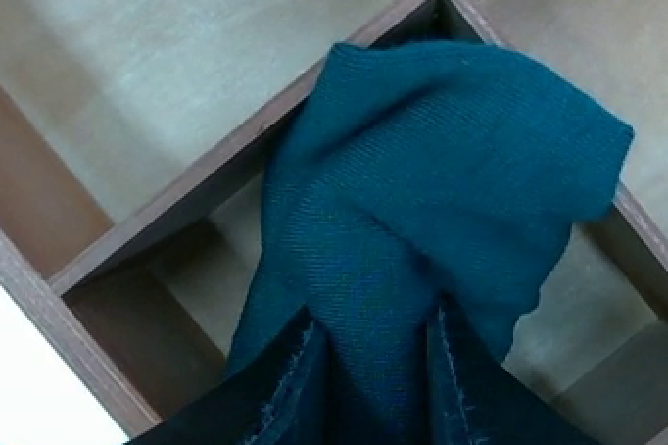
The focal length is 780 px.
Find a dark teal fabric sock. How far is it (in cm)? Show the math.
Location: (426, 198)
Edge pixels: (263, 190), (511, 332)
Size in the image = √((511 - 263)² + (332 - 190)²) = 286 px
Actual size ≈ 5.1 cm
Depth = focal length × actual size / size in the image = 780 × 5.1 / 286 = 13.9 cm
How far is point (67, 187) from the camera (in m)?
0.16
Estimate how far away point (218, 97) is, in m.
0.17
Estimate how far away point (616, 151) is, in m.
0.13
